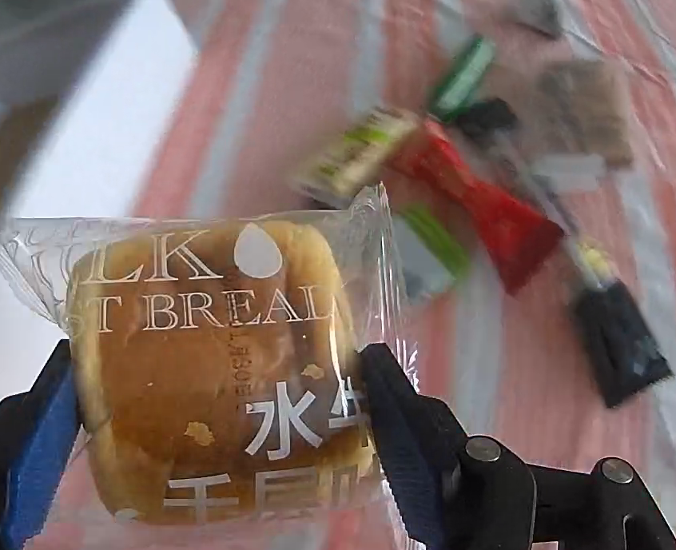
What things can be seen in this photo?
There is a wrapped piece of bread held by a gripper, with several colourful wrapped items, including red, green and black ones, on a striped cloth.
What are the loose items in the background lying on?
A pink and white striped cloth
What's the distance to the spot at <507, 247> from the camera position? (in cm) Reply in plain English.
Judging by eye, the spot at <507, 247> is 23.7 centimetres from the camera.
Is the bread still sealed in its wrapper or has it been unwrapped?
The bread is still inside its clear wrapper.
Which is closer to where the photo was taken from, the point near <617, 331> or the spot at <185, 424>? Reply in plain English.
Of the point near <617, 331> and the spot at <185, 424>, the one in front from the camera's view is the spot at <185, 424>.
